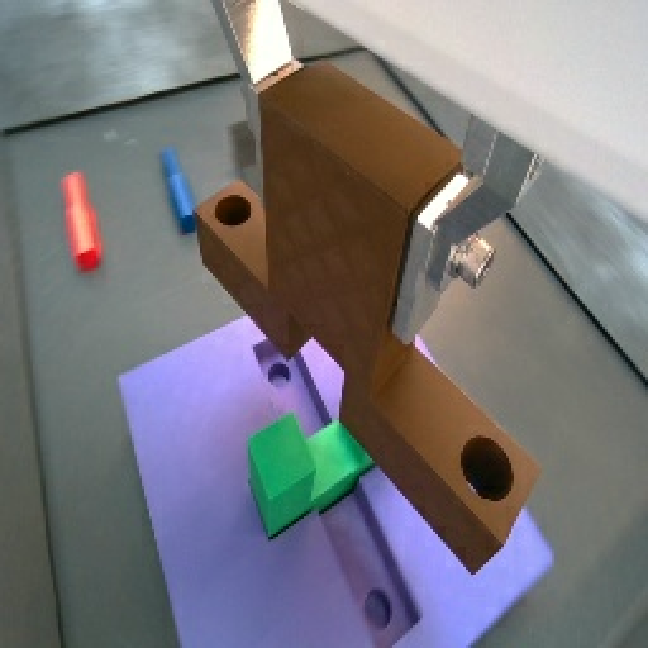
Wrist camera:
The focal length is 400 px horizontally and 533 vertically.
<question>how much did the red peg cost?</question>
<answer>can't tell from a photo</answer>
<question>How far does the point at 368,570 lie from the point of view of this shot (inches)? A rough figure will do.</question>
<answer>11 in</answer>
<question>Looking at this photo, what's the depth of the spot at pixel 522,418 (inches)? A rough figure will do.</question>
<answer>15 in</answer>
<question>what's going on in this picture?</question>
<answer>a gripper is holding a brown block with holes in its arms above a purple base with a green piece in it, while a red peg and a blue peg lie on the grey surface behind.</answer>
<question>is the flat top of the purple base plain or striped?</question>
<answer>plain</answer>
